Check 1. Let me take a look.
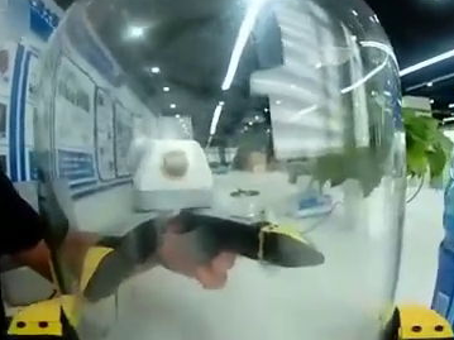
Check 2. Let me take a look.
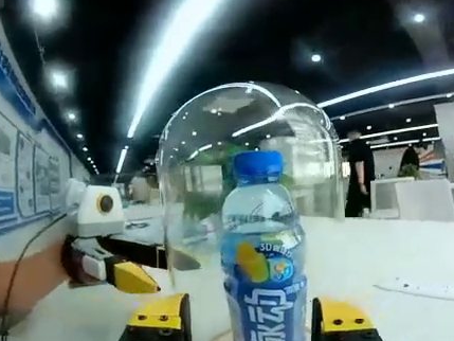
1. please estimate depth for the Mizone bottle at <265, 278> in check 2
0.14 m
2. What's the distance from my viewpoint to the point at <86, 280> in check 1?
0.08 m
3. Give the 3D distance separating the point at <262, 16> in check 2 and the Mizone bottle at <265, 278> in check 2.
2.72 m
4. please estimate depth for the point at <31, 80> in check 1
1.56 m
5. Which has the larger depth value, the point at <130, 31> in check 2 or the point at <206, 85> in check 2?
The point at <206, 85> in check 2
